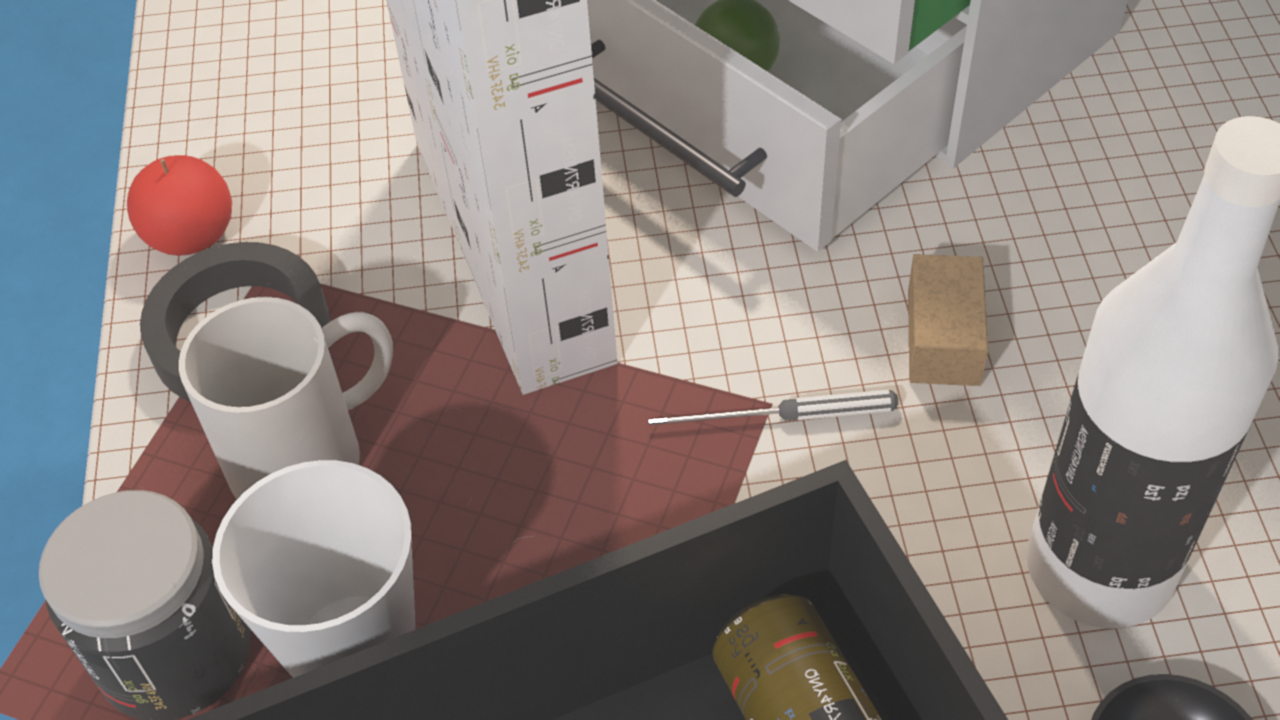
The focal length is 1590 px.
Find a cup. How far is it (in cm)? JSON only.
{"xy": [318, 562], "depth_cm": 79.5}
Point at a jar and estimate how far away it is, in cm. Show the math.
Position in the image: (143, 605)
Opposite edges: (68, 644), (213, 572)
Apparent span = sqrt((213 - 68)^2 + (644 - 572)^2) = 162 px
Real span ≈ 7.1 cm
Depth = focal length * real span / apparent span = 1590 * 7.1 / 162 = 69.7 cm
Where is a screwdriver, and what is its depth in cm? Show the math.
Position in the image: (810, 407)
Opposite edges: (649, 422), (898, 399)
Apparent span = sqrt((898 - 649)^2 + (422 - 399)^2) = 250 px
Real span ≈ 13.7 cm
Depth = focal length * real span / apparent span = 1590 * 13.7 / 250 = 87.1 cm
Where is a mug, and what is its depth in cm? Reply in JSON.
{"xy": [265, 369], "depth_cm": 86.3}
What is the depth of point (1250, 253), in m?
0.61
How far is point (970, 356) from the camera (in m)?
0.87
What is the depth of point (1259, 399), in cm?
66.1
